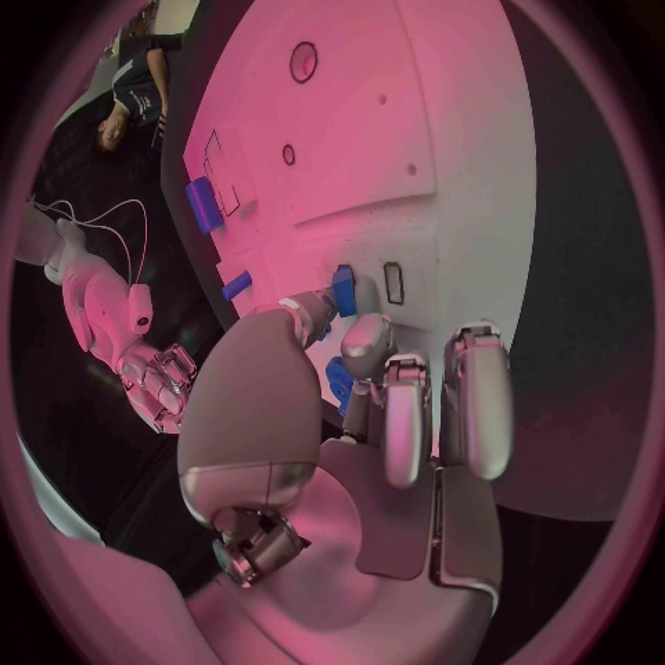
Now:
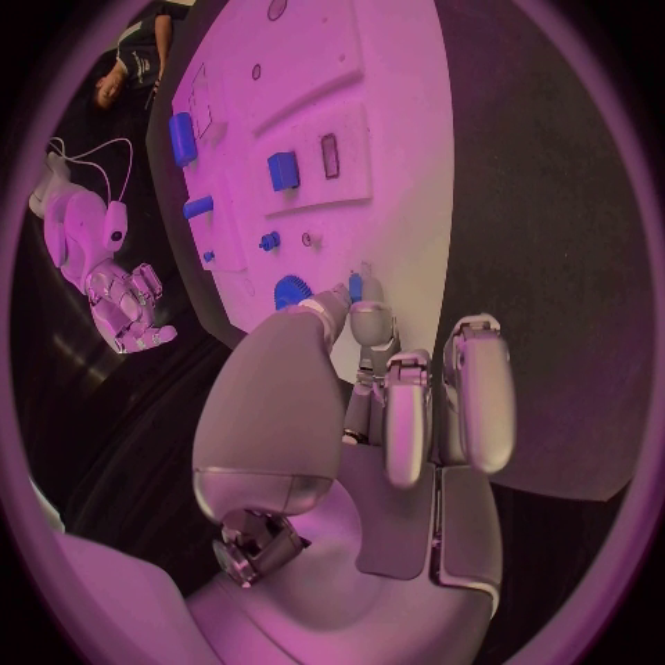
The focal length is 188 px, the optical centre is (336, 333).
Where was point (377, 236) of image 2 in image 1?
[436, 353]
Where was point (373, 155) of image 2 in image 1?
[439, 287]
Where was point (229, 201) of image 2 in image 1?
[269, 279]
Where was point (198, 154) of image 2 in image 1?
[225, 223]
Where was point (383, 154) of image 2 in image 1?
[450, 288]
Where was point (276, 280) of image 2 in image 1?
[327, 357]
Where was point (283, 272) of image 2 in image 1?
[335, 353]
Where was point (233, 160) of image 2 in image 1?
[270, 241]
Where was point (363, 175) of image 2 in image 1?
[429, 309]
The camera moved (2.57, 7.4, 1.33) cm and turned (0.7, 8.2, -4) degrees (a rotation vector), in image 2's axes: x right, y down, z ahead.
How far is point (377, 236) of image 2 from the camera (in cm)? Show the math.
Match in image 1: (436, 353)
Lens distortion: too large to triangulate
Depth by eye ~ 12.6 cm
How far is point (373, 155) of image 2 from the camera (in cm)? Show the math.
Match in image 1: (439, 287)
Lens distortion: too large to triangulate
Depth by eye ~ 9.9 cm
